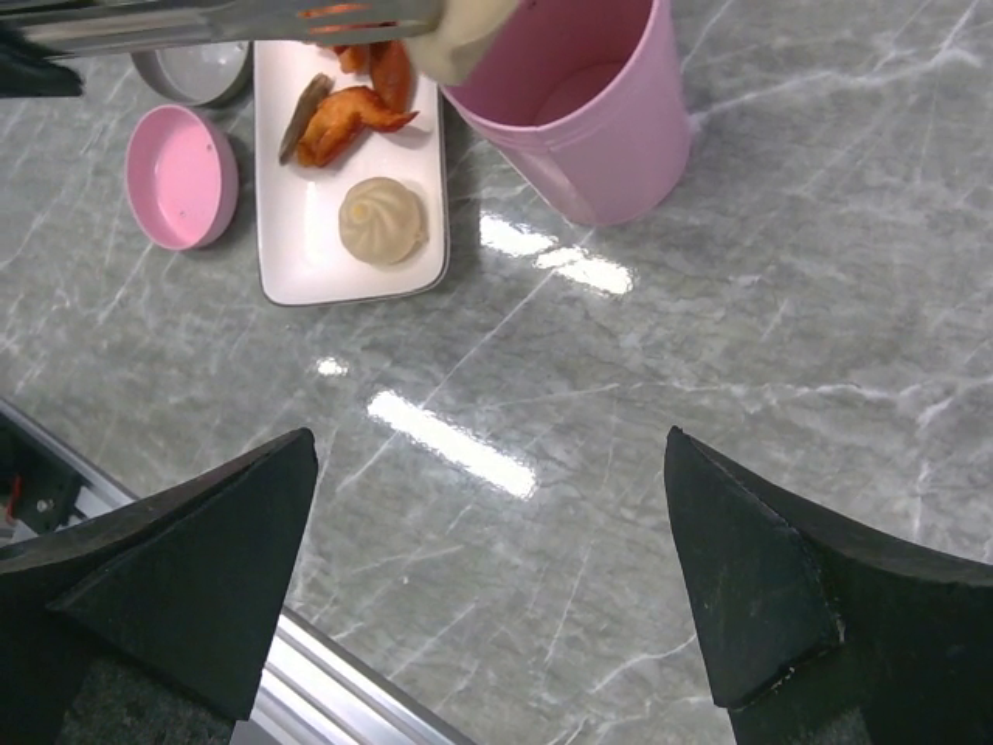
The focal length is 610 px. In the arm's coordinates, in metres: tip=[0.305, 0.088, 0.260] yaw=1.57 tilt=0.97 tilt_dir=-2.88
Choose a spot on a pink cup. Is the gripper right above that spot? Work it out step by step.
Pink cup: pixel (574, 92)
Where the gripper would land: (643, 416)
Offset right in the picture ≈ -0.039 m
Offset up in the picture ≈ 0.209 m
Picture right, in the arm's axes = (cos(yaw), sin(yaw)) = (cos(1.57), sin(1.57)) = (0.001, 1.000)
Picture up, in the arm's axes = (-sin(yaw), cos(yaw)) = (-1.000, 0.001)
Move = offset right × picture right + offset up × picture up = -0.039 × (0.001, 1.000) + 0.209 × (-1.000, 0.001) = (-0.209, -0.039) m
Goal = tip + move = (0.305, 0.088) + (-0.209, -0.039) = (0.096, 0.049) m
Distance to move = √((-0.209)² + (-0.039)²) = 0.213 m
Lined up (within 0.02 m)? 0.213 ≥ 0.02, so no
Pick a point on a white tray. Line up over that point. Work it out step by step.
White tray: pixel (304, 263)
Where the gripper would land: (643, 416)
Offset right in the picture ≈ -0.246 m
Offset up in the picture ≈ 0.112 m
Picture right, in the arm's axes = (cos(yaw), sin(yaw)) = (cos(1.57), sin(1.57)) = (0.001, 1.000)
Picture up, in the arm's axes = (-sin(yaw), cos(yaw)) = (-1.000, 0.001)
Move = offset right × picture right + offset up × picture up = -0.246 × (0.001, 1.000) + 0.112 × (-1.000, 0.001) = (-0.112, -0.246) m
Goal = tip + move = (0.305, 0.088) + (-0.112, -0.246) = (0.193, -0.158) m
Distance to move = √((-0.112)² + (-0.246)²) = 0.270 m
Lined up before the move (within 0.02 m)? 0.270 ≥ 0.02, so no
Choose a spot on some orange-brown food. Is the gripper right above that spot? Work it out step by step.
Orange-brown food: pixel (352, 109)
Where the gripper would land: (643, 416)
Offset right in the picture ≈ -0.195 m
Offset up in the picture ≈ 0.215 m
Picture right, in the arm's axes = (cos(yaw), sin(yaw)) = (cos(1.57), sin(1.57)) = (0.001, 1.000)
Picture up, in the arm's axes = (-sin(yaw), cos(yaw)) = (-1.000, 0.001)
Move = offset right × picture right + offset up × picture up = -0.195 × (0.001, 1.000) + 0.215 × (-1.000, 0.001) = (-0.215, -0.195) m
Goal = tip + move = (0.305, 0.088) + (-0.215, -0.195) = (0.090, -0.107) m
Distance to move = √((-0.215)² + (-0.195)²) = 0.290 m
Lined up (within 0.02 m)? 0.290 ≥ 0.02, so no
